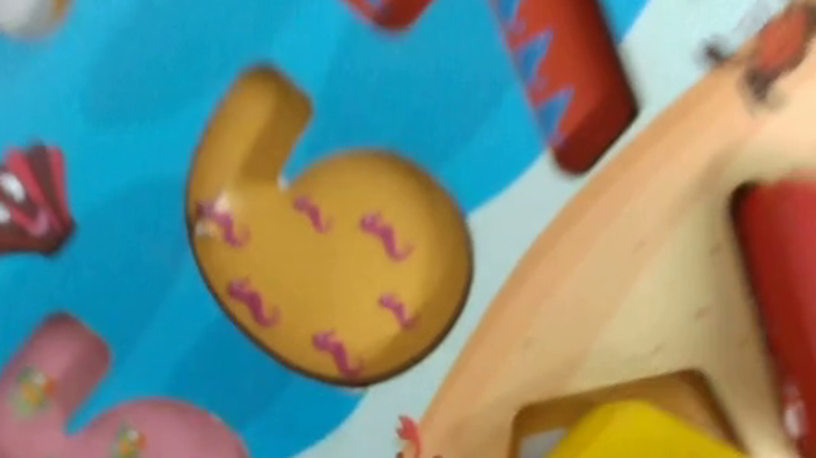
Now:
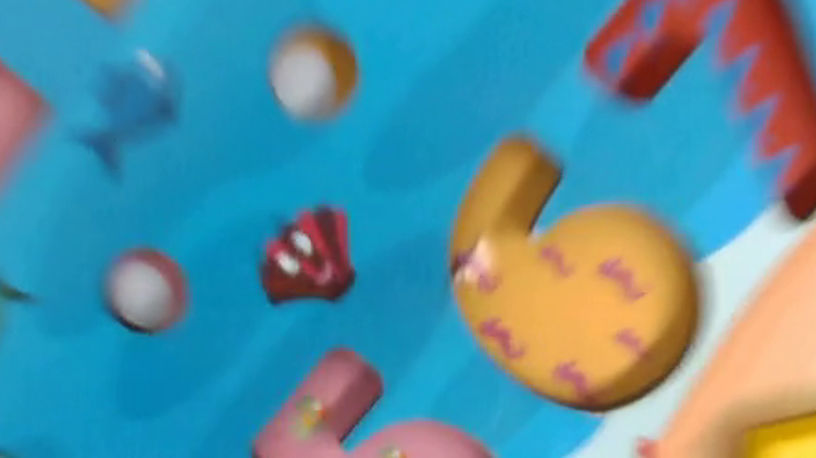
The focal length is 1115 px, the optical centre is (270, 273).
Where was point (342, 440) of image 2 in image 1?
[67, 420]
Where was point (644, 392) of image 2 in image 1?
[409, 365]
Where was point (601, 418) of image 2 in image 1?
[362, 394]
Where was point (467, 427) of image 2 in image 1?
[210, 405]
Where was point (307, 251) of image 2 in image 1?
[18, 196]
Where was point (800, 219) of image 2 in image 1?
[576, 172]
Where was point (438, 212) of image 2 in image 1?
[172, 154]
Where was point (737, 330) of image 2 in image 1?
[508, 295]
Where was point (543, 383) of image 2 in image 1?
[298, 354]
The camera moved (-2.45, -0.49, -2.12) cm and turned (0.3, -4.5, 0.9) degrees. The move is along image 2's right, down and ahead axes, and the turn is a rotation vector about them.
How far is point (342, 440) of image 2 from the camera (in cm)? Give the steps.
In image 1: (67, 420)
Lens distortion: small
Without the rotation = (67, 420) rotated by (-0.3, 4.5, -0.9) degrees = (159, 427)
Shift in x = 159 − 342 = -183 px
Pixels from centre = 159 − 270 = -111 px
Depth = (focal length × move right − pixels from centre × move ahead) / shift = (1115 × (-2.45) − (-111) × (-2.12)) / (-183) = (-2731.75 − 235.32) / (-183) = -2967.07 / (-183) = 16.2 cm
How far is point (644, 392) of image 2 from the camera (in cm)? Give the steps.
In image 1: (409, 365)
Lens distortion: small
Without the rotation = (409, 365) rotated by (-0.3, 4.5, -0.9) degrees = (501, 369)
Shift in x = 501 − 644 = -143 px
Pixels from centre = 501 − 270 = 231 px
Depth = (focal length × move right − pixels from centre × move ahead) / shift = (1115 × (-2.45) − 231 × (-2.12)) / (-143) = (-2731.75 − (-489.72)) / (-143) = -2242.03 / (-143) = 15.7 cm
